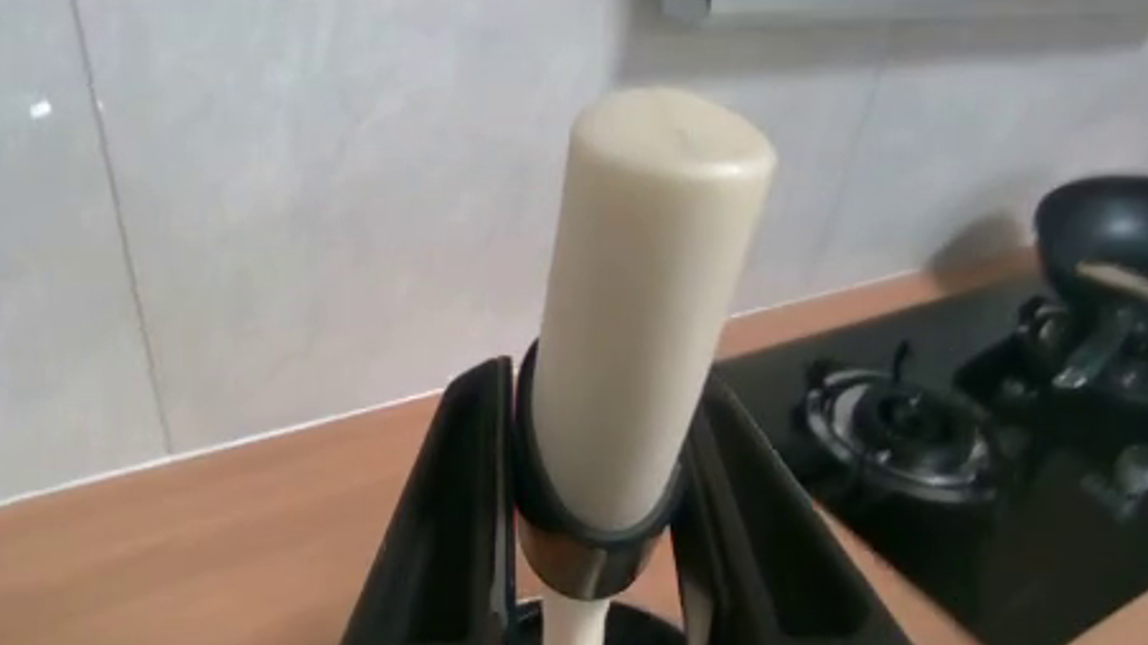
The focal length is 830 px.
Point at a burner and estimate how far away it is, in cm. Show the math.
Pixel: (902, 432)
Opposite edges: (804, 411), (994, 459)
Size in the image = sqrt((994 - 804)**2 + (459 - 411)**2) = 196 px
Actual size ~ 18.0 cm
Distance from the camera = focal length * actual size / size in the image = 830 * 18.0 / 196 = 76.2 cm
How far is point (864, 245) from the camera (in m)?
1.04
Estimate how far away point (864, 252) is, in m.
1.05
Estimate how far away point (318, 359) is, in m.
0.73
